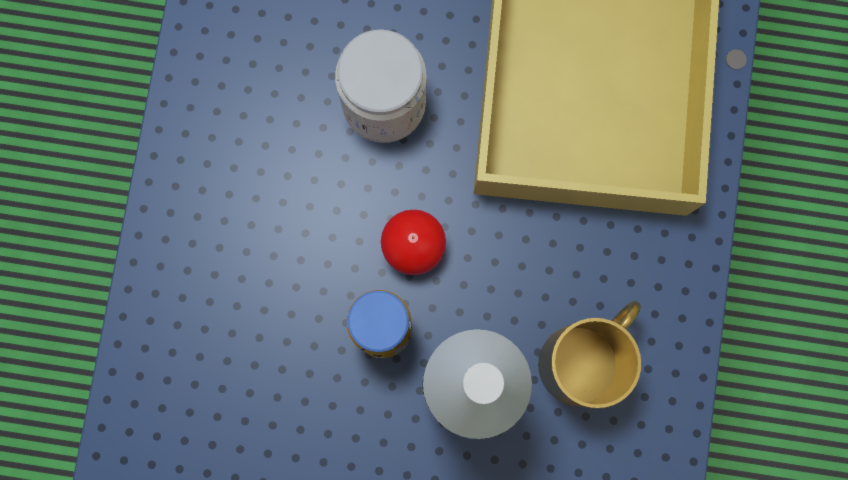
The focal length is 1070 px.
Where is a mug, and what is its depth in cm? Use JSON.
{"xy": [592, 360], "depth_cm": 109.7}
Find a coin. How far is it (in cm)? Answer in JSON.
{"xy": [736, 59], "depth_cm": 114.4}
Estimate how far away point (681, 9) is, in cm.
115.0
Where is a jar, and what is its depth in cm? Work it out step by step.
Position in the image: (381, 85)
Endpoints: (337, 86), (425, 86)
Apparent span = 425 - 337 = 88 px
Physical span ≈ 8.5 cm
Distance from the camera = focal length * physical span / apparent span = 1070 * 8.5 / 88 = 103.4 cm
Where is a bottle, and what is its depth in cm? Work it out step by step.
Position in the image: (477, 384)
Endpoints: (453, 335), (501, 432)
Apparent span = sqrt((501 - 453)^2 + (432 - 335)^2) = 108 px
Physical span ≈ 8.6 cm
Distance from the camera = focal length * physical span / apparent span = 1070 * 8.6 / 108 = 85.2 cm
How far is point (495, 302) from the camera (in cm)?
110.8
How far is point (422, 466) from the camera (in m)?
1.085
